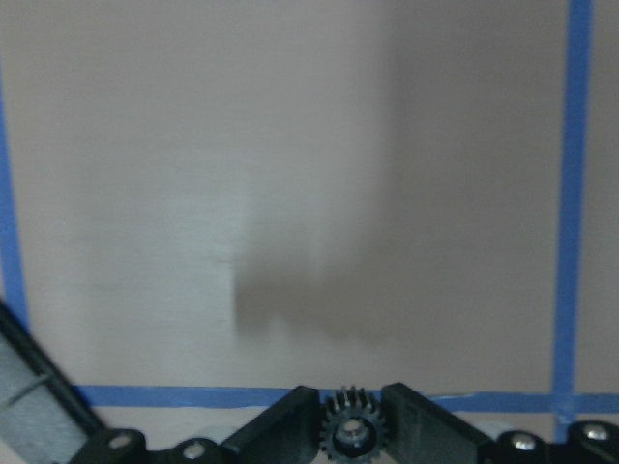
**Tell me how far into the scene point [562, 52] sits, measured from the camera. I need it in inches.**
7.2in

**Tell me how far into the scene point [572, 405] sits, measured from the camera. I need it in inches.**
8.0in

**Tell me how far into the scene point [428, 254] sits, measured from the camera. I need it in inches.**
7.6in

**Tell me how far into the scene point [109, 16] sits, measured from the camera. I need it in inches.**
7.1in

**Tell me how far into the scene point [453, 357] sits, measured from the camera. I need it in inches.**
7.8in

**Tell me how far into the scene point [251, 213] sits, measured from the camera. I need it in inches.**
7.5in

